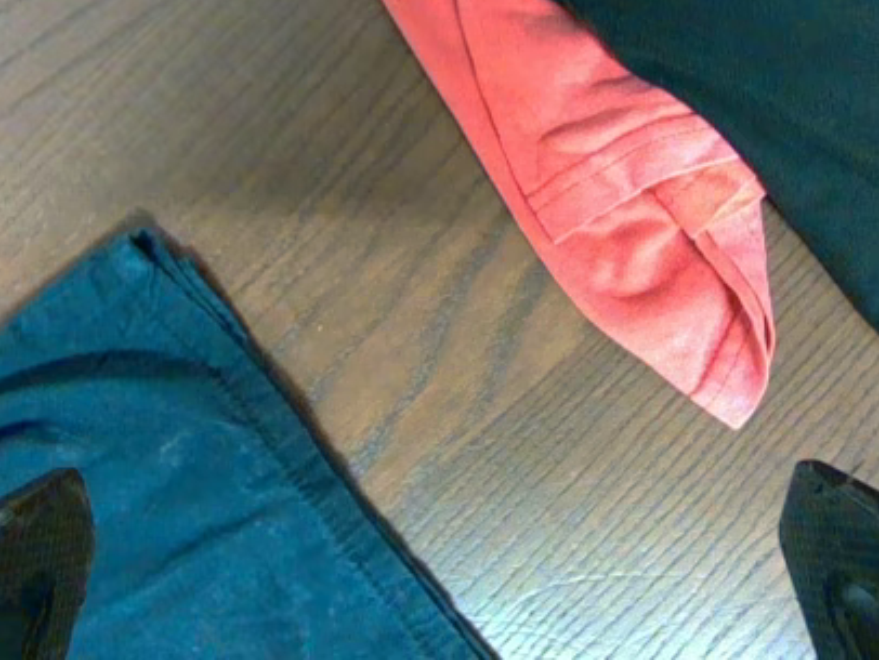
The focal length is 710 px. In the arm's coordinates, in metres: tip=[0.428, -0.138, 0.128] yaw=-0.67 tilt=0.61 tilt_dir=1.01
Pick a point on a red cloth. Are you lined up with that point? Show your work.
Red cloth: pixel (633, 193)
Where the gripper would land if lowered vertically: (463, 447)
Gap right in the image ≈ 0.052 m
Gap up in the image ≈ 0.077 m
Image right, in the arm's axes = (cos(yaw), sin(yaw)) = (cos(-0.67), sin(-0.67)) = (0.784, -0.621)
Image up, in the arm's axes = (-sin(yaw), cos(yaw)) = (0.621, 0.784)
Move = gap right × image right + gap up × image up = 0.052 × (0.784, -0.621) + 0.077 × (0.621, 0.784) = (0.089, 0.028) m
Target = tip + move = (0.428, -0.138) + (0.089, 0.028) = (0.517, -0.110) m
Distance to move = √(0.089² + 0.028²) = 0.093 m
Lined up (within 0.02 m)? 0.093 ≥ 0.02, so no
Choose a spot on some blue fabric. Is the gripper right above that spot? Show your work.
Blue fabric: pixel (252, 565)
Where the gripper would land if lowered vertically: (463, 447)
Gap right in the image ≈ -0.068 m
Gap up in the image ≈ -0.038 m
Image right, in the arm's axes = (cos(yaw), sin(yaw)) = (cos(-0.67), sin(-0.67)) = (0.784, -0.621)
Image up, in the arm's axes = (-sin(yaw), cos(yaw)) = (0.621, 0.784)
Move = gap right × image right + gap up × image up = -0.068 × (0.784, -0.621) + (-0.038) × (0.621, 0.784) = (-0.077, 0.012) m
Target = tip + move = (0.428, -0.138) + (-0.077, 0.012) = (0.351, -0.126) m
Distance to move = √((-0.077)² + 0.012²) = 0.078 m
Lined up (within 0.02 m)? 0.078 ≥ 0.02, so no
